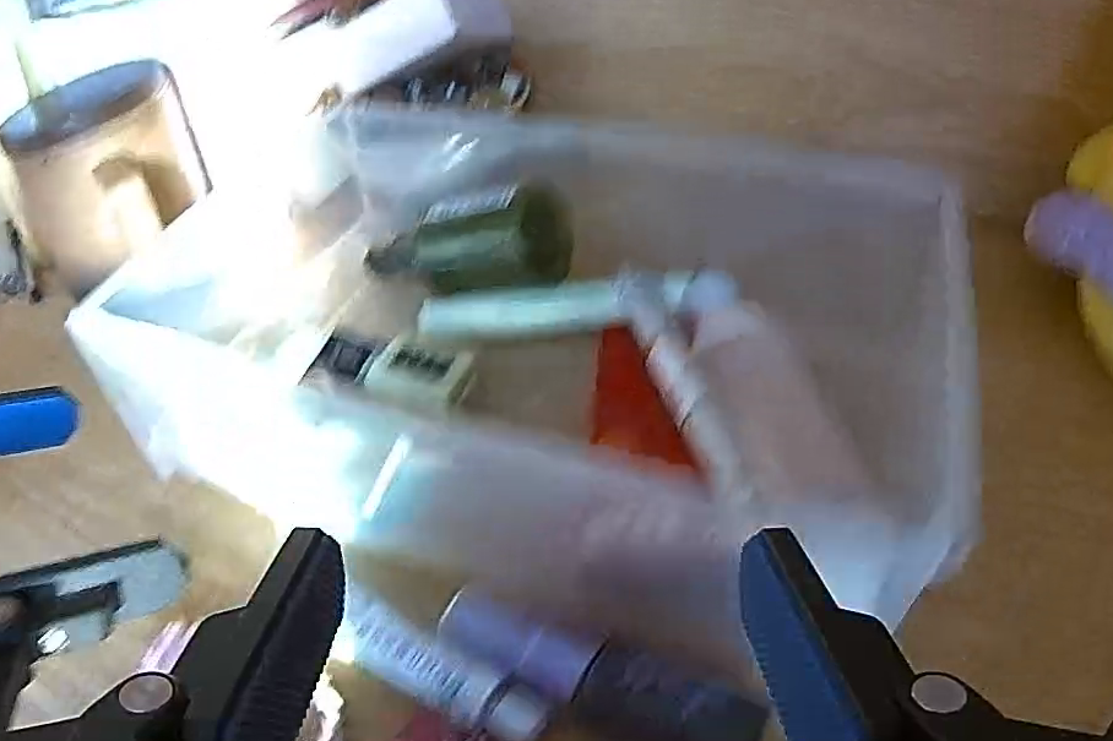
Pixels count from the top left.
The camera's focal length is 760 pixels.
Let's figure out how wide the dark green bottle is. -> ~37mm.
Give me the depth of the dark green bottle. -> ~275mm.
